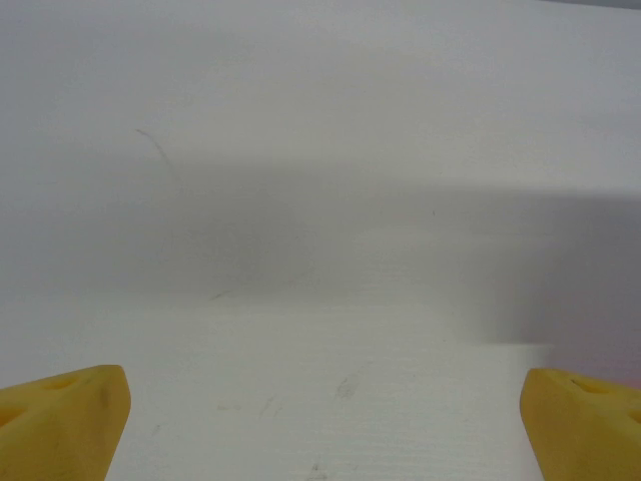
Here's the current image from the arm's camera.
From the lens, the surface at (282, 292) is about 10.4 in away.
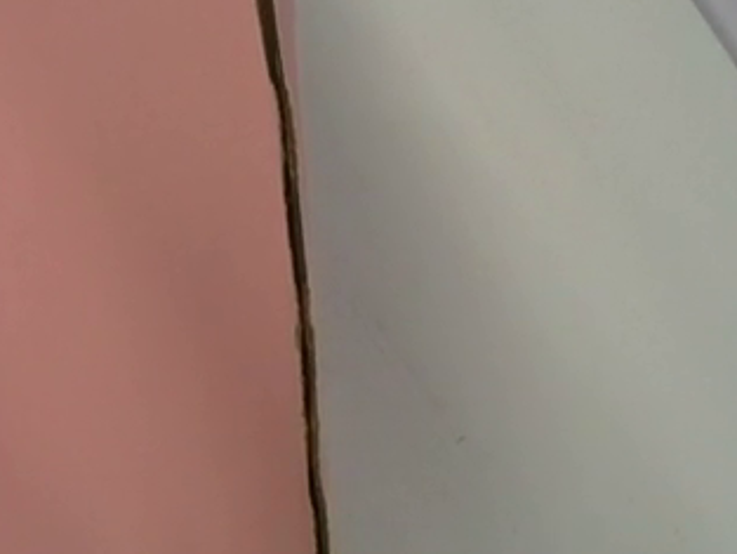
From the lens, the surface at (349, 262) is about 11.5 in away.
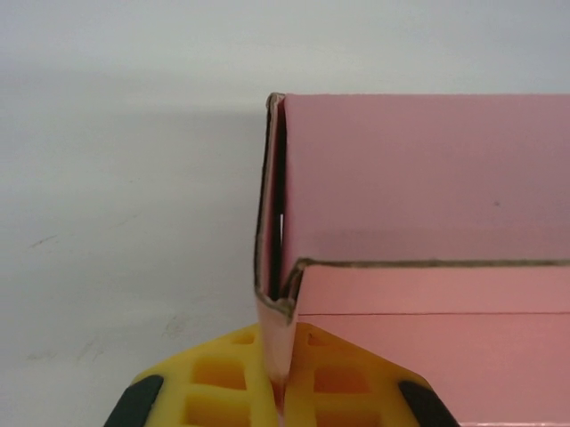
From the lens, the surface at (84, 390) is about 7.3 in away.
